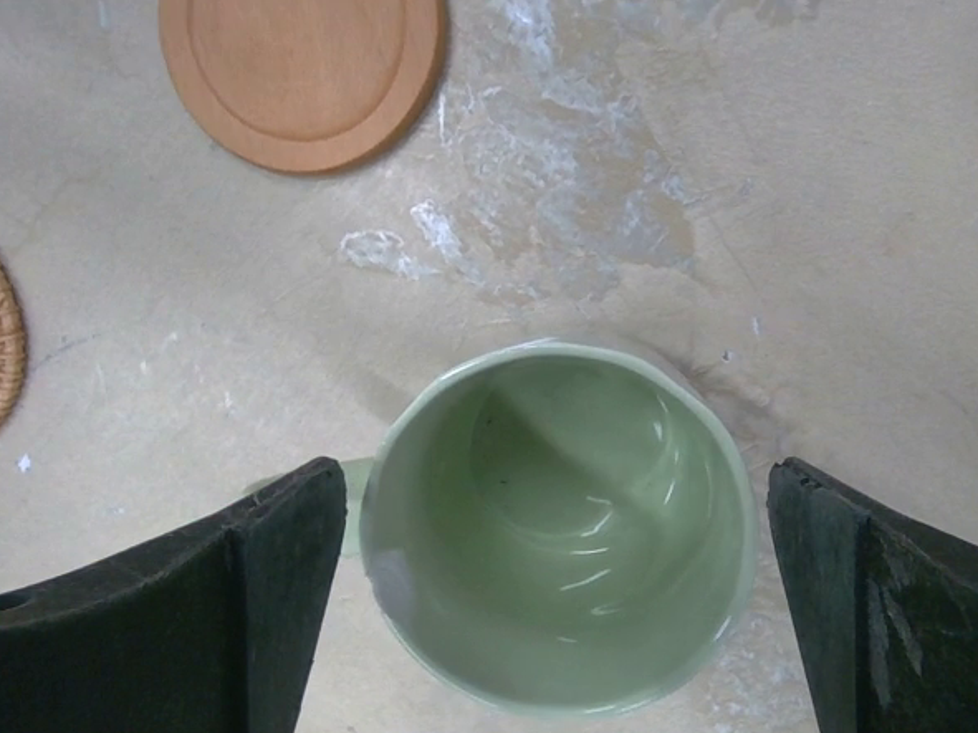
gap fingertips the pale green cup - 0.061 meters
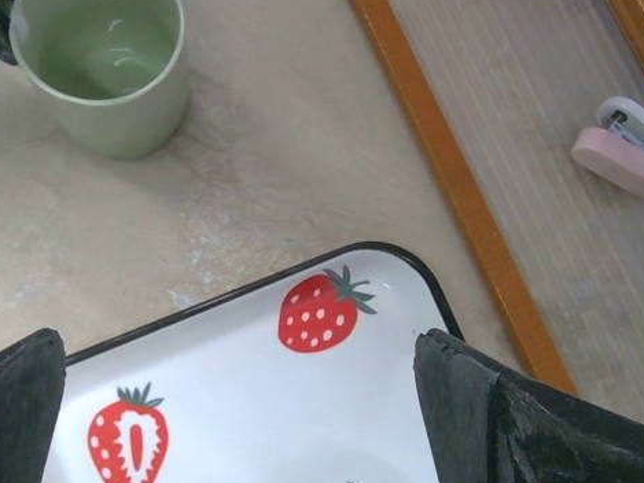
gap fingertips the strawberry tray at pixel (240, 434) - 0.214 meters
